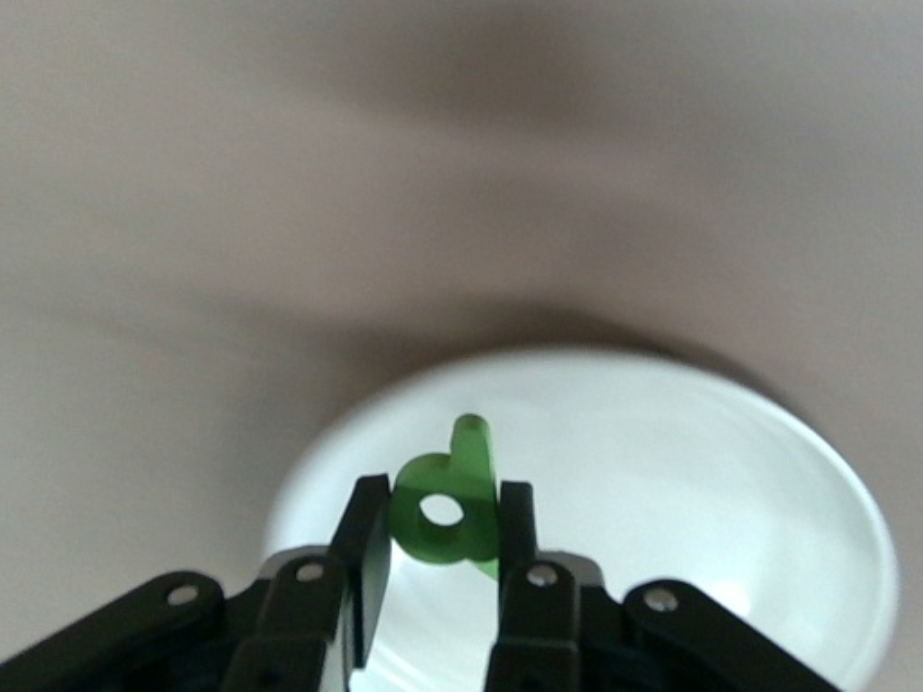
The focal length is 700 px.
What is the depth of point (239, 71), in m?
0.189
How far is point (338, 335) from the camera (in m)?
0.220
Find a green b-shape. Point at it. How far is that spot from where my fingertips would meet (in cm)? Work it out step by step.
Where the fingertips would meet: pixel (447, 521), depth: about 16.4 cm
Green b-shape: pixel (459, 472), depth: about 14.6 cm
Forward = object depth - fingertip depth = 14.6 - 16.4 = -1.8 cm
Right of the fingertips: about 0.4 cm
Down from the fingertips: about -1.7 cm
Straight-line distance = sqrt(forward^2 + right^2 + down^2) = sqrt((-1.8)^2 + 0.4^2 + (-1.7)^2) = 2.5 cm
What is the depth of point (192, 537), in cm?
26.4
